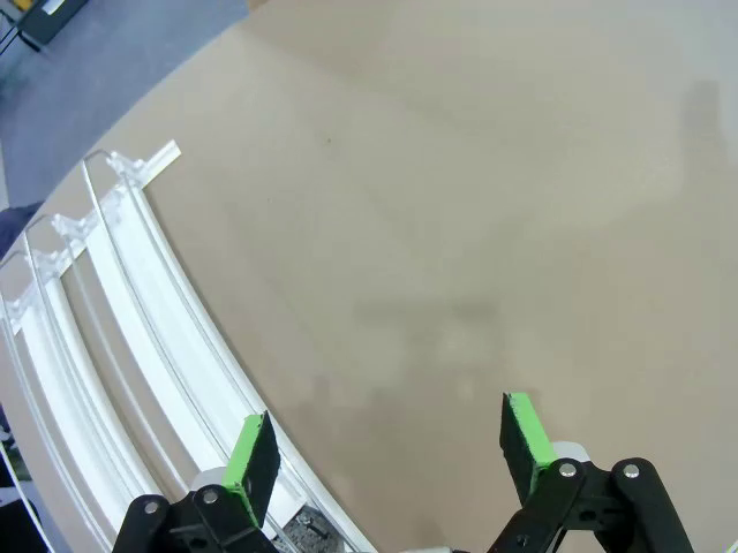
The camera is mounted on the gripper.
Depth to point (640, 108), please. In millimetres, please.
241 millimetres
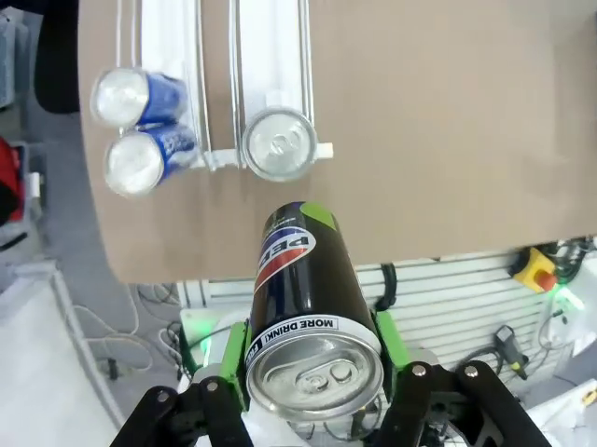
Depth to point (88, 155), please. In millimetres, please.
353 millimetres
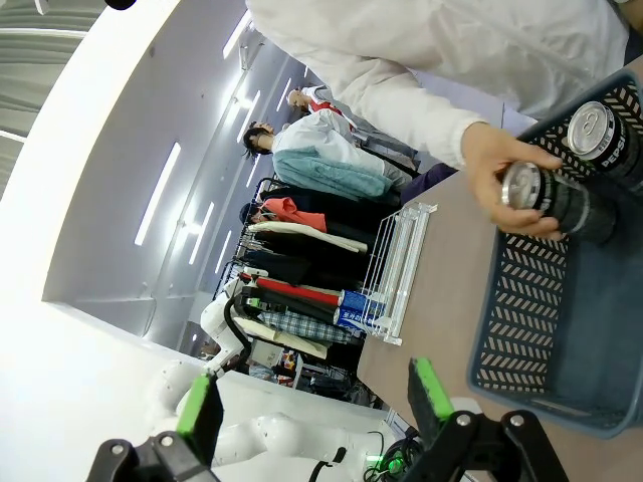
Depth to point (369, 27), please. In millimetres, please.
444 millimetres
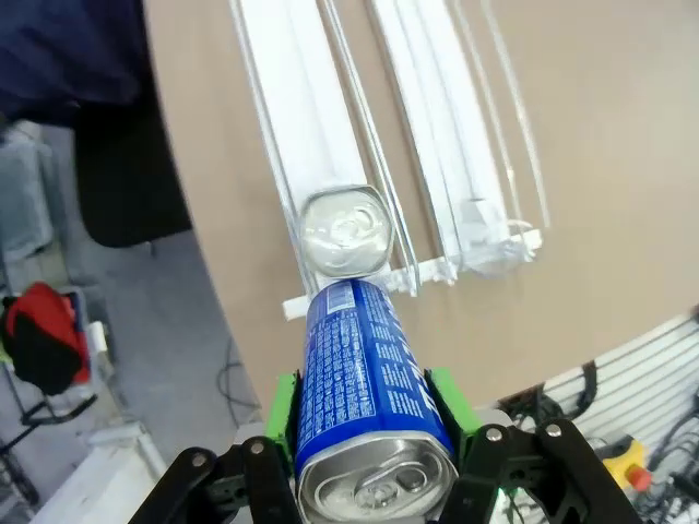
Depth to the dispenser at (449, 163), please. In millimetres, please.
330 millimetres
